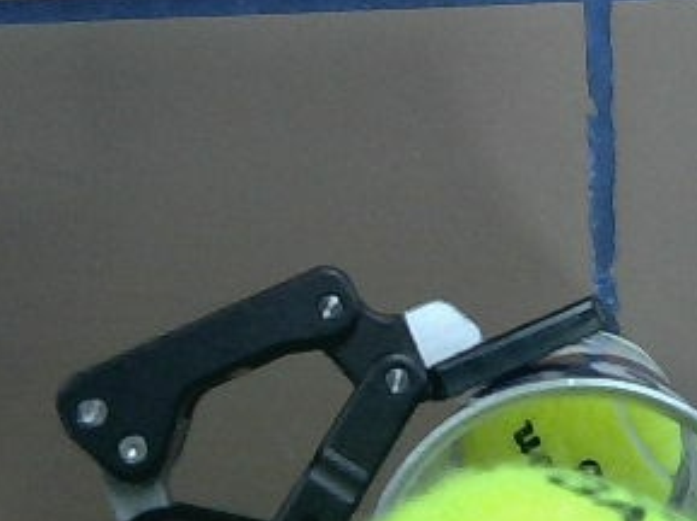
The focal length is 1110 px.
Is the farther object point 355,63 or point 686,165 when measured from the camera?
point 355,63

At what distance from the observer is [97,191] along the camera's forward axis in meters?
0.436

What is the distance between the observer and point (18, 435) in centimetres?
44.3

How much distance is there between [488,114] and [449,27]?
36mm

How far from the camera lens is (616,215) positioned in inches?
15.51

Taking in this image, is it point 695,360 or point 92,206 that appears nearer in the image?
point 695,360

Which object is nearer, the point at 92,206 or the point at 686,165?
the point at 686,165

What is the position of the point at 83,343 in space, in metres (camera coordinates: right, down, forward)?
(-0.099, 0.031, 0.437)

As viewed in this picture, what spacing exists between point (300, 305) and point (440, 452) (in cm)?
4.1

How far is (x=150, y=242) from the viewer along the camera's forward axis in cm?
43.1

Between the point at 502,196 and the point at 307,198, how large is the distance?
2.87 inches

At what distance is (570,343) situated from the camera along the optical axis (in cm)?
24.8

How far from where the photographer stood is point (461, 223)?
406 mm

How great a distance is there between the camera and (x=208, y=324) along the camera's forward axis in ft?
0.759

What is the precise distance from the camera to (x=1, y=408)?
44.4 centimetres

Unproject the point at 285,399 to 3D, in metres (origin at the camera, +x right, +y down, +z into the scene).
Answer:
(-0.023, 0.050, 0.421)

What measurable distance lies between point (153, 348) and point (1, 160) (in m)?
0.242

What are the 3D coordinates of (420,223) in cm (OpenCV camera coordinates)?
(2.7, -1.4, 40.9)

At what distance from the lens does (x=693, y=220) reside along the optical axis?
0.388 metres

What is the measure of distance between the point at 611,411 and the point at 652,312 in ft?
0.536
